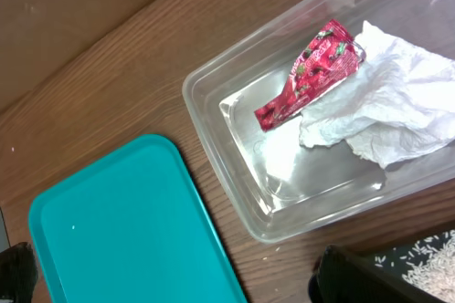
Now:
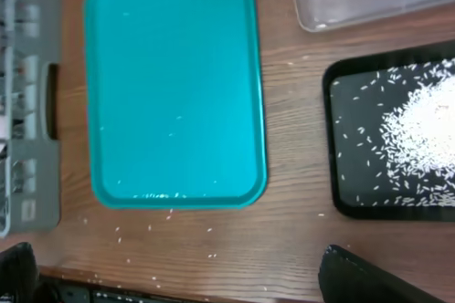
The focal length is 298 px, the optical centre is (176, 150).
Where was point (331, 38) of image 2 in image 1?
hidden
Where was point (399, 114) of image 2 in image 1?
hidden
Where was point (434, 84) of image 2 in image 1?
[424, 263]
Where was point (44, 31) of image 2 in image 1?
out of view
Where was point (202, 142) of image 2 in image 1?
out of view
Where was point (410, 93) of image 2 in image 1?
[404, 276]
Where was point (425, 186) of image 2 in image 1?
out of view
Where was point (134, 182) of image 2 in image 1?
out of view
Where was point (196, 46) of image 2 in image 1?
[159, 252]
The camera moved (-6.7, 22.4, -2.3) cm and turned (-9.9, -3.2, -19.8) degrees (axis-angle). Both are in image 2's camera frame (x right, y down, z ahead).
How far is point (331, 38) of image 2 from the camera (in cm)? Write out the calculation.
Match in image 1: hidden, so can't triangulate
Estimated depth ≈ 38.6 cm
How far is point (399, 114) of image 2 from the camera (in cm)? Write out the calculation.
Match in image 1: hidden, so can't triangulate
Estimated depth ≈ 35.0 cm
